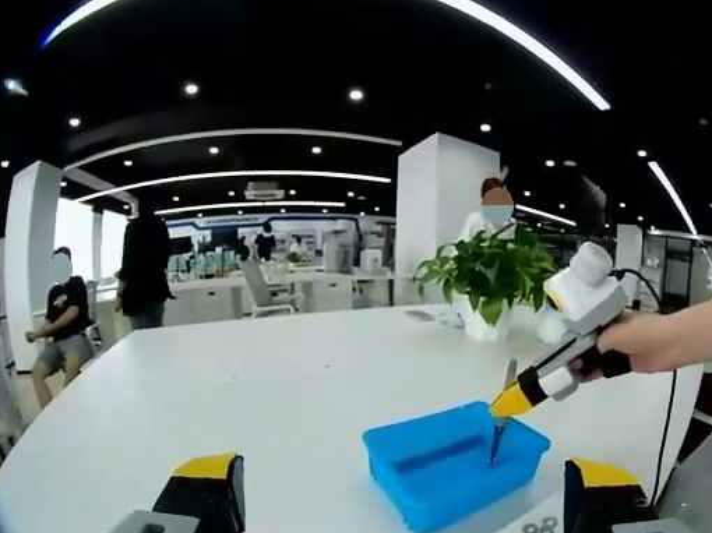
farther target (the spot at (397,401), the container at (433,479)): the spot at (397,401)
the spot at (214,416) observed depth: 385 mm
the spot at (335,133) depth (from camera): 3705 mm
